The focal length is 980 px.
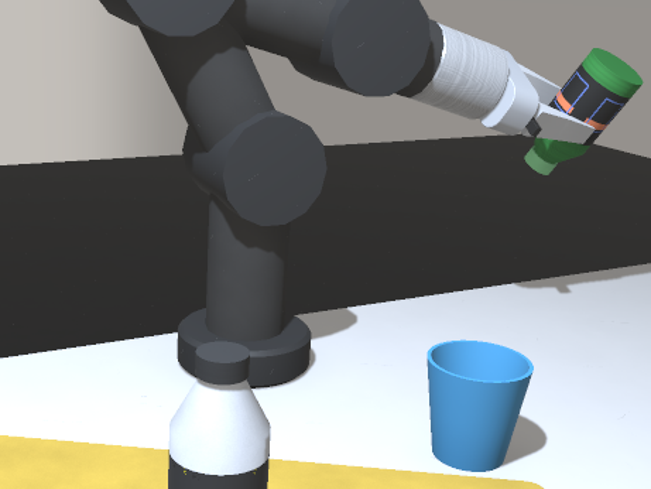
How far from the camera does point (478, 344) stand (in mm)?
767

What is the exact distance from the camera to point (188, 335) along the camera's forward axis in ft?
2.782

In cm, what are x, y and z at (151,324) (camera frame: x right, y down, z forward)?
(-52.7, 24.2, 292.6)

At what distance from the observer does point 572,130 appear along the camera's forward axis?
941 millimetres

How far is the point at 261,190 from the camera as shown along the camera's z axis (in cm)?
79.1

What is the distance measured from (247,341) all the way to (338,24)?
0.277 metres

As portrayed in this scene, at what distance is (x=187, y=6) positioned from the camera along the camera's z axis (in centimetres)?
72.0

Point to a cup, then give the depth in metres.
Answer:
[473,404], 0.705 metres

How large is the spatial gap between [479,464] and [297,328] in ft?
0.739

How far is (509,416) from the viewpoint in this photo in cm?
71.6

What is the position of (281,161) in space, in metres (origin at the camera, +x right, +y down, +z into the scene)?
(-0.036, -0.067, 0.792)

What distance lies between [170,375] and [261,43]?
0.971 feet

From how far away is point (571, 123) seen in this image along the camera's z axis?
0.932m

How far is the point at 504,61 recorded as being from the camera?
0.893m

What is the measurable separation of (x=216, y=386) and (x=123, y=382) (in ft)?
1.070

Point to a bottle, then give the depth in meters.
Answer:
[586, 105], 0.944 meters
